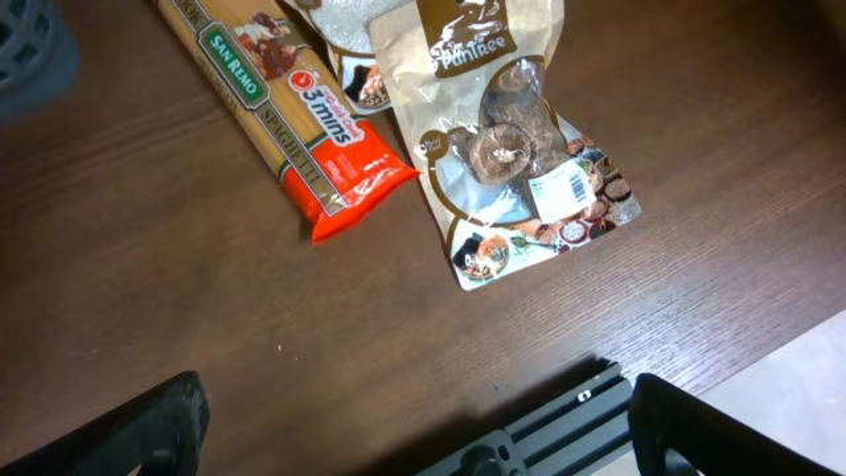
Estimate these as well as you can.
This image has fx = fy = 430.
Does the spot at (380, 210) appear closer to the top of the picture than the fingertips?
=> Yes.
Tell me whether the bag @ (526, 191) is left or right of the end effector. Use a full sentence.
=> From the hand's current position, the bag @ (526, 191) is to the right.
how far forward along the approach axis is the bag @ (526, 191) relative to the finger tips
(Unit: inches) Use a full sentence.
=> Looking down the gripper's axis, the fingertips are behind the bag @ (526, 191) by 10.3 inches.
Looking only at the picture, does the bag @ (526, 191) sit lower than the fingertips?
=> No.
